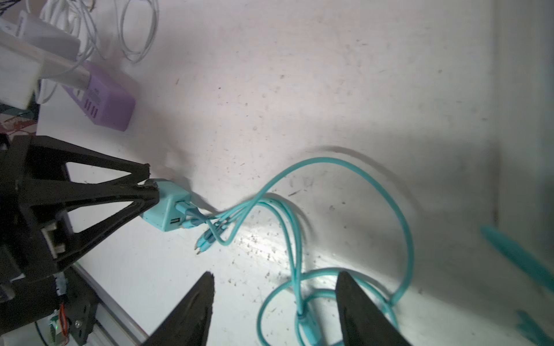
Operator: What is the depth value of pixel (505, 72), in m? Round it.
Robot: 0.11m
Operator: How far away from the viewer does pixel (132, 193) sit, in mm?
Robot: 160mm
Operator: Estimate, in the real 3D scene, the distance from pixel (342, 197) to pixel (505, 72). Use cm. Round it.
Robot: 11cm
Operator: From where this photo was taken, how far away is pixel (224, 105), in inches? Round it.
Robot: 8in
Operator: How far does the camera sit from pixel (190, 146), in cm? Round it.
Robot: 22cm
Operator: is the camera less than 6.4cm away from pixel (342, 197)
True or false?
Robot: False
